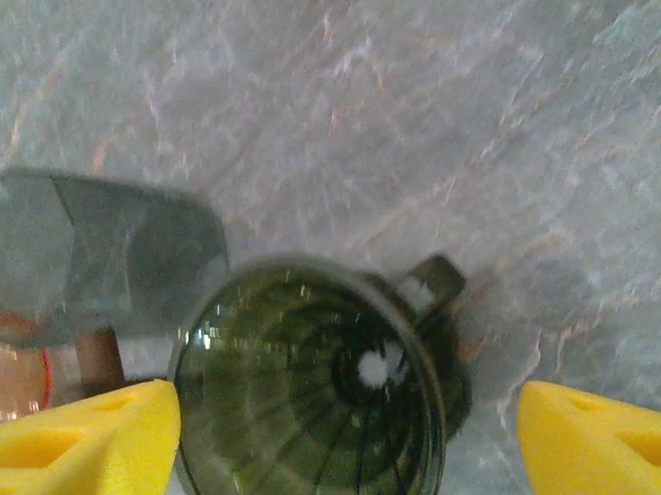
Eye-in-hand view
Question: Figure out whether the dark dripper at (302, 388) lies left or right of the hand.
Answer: left

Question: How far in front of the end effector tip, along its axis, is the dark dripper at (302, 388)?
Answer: approx. 8.1 centimeters

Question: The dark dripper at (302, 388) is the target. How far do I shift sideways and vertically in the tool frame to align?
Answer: 2.0 centimeters left / 7.7 centimeters down

